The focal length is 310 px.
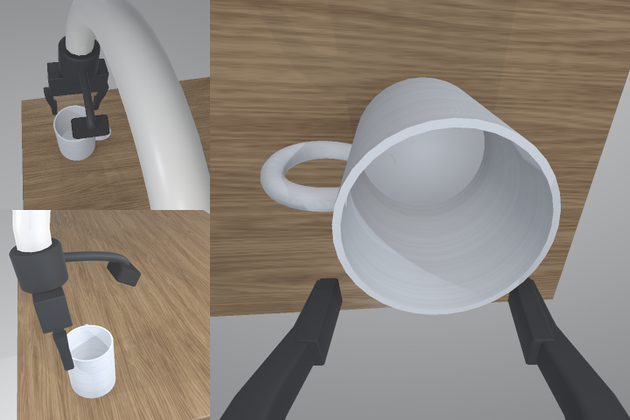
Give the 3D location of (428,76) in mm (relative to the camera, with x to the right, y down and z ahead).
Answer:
(5, -80, 189)

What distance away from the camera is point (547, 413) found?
2244 mm

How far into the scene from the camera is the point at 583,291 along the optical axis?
5.433ft

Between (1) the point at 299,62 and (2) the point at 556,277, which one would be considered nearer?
(1) the point at 299,62

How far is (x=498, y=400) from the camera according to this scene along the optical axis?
2098 mm

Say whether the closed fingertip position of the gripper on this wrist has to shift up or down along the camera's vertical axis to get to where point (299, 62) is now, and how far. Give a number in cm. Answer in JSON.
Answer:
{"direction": "up", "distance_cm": 12.2}

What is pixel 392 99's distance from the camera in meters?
0.152

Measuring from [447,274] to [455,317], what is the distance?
5.242 feet

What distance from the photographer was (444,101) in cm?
12.6

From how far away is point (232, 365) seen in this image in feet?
5.476

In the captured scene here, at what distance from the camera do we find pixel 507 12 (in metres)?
0.176

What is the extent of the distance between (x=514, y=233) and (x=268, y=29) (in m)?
0.168

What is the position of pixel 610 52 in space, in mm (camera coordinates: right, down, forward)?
(118, -97, 192)

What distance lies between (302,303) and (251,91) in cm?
16.9

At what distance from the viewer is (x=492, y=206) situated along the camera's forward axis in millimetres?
182

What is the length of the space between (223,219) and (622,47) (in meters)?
0.284

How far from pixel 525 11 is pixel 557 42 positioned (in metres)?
0.027

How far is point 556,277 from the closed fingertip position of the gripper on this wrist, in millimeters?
178

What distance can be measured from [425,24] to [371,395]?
215.7 cm

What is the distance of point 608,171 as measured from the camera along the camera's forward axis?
1.311 metres

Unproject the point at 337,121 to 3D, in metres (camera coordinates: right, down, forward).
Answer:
(-0.051, -0.055, 0.197)
